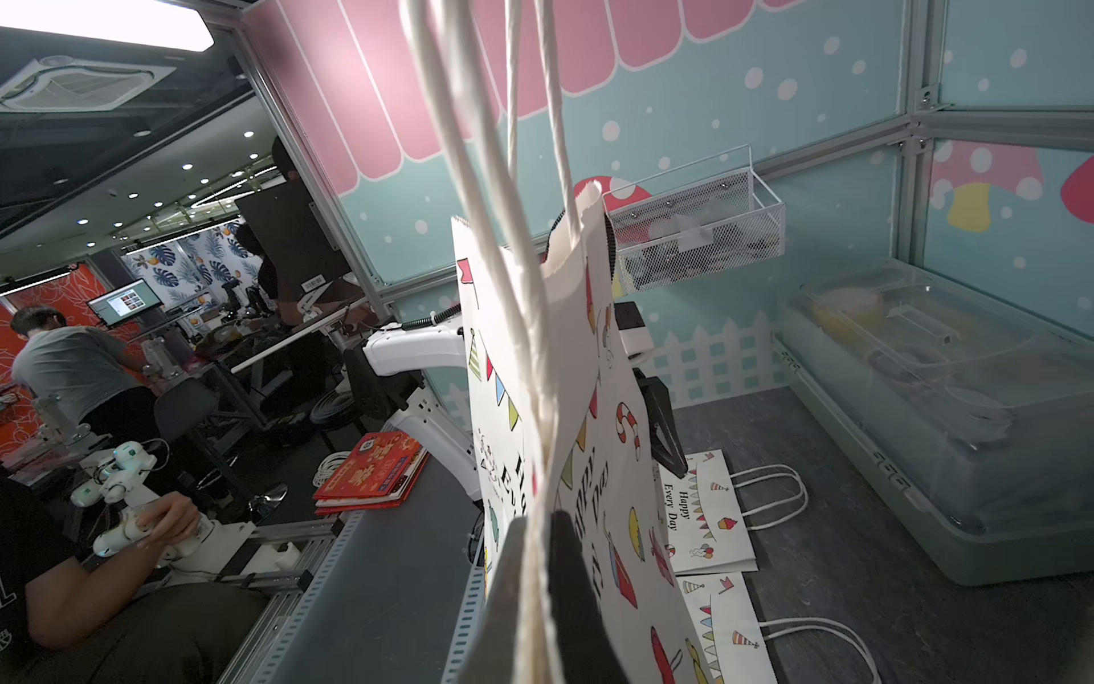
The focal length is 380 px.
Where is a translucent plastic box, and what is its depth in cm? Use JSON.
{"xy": [963, 381], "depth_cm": 42.7}
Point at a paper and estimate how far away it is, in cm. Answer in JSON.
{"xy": [708, 535], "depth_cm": 58.6}
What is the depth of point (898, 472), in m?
0.47
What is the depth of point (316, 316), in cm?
95.9
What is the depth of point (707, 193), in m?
0.67
